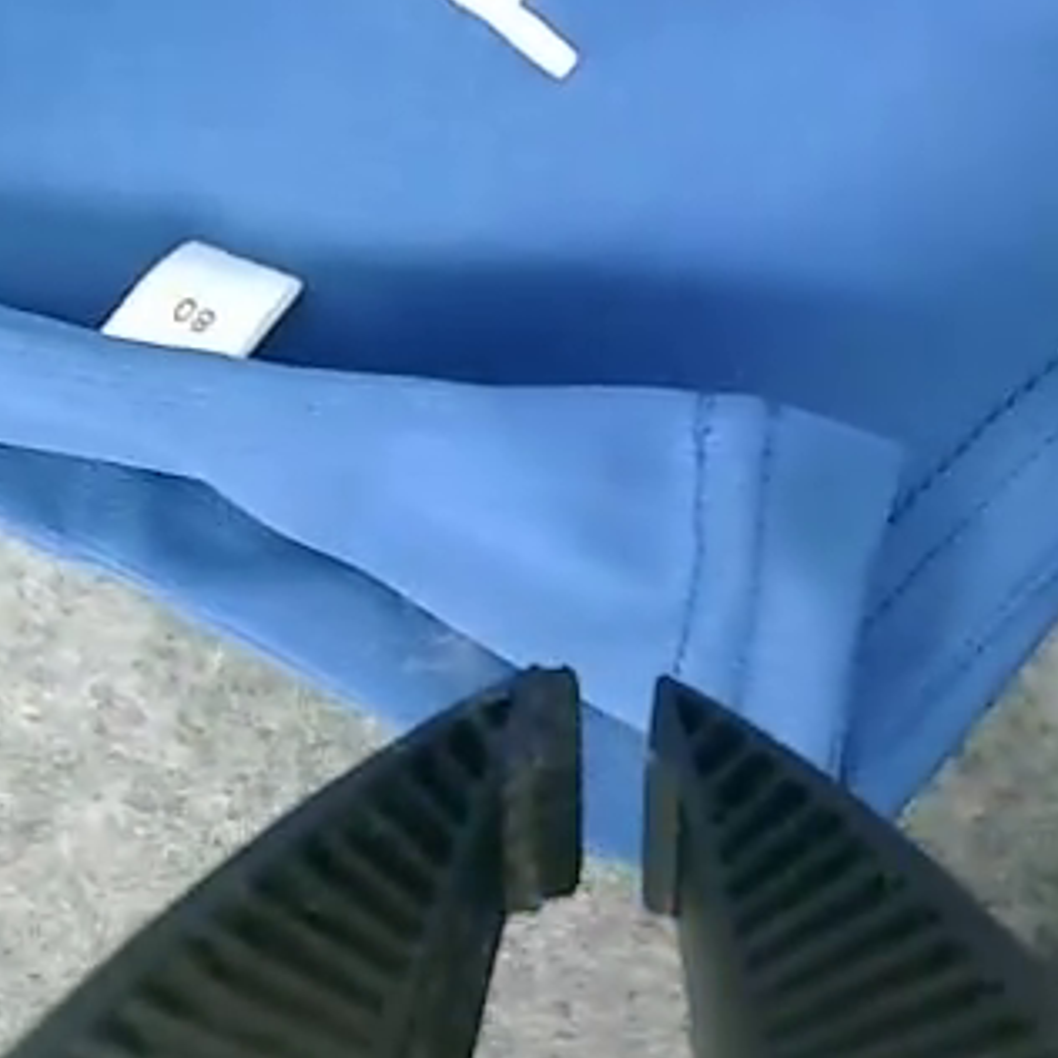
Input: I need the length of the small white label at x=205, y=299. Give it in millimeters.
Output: About 17 millimeters.
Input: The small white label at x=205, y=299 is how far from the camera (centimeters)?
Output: About 16.1 centimeters.
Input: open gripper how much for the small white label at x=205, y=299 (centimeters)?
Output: About 1.2 centimeters.
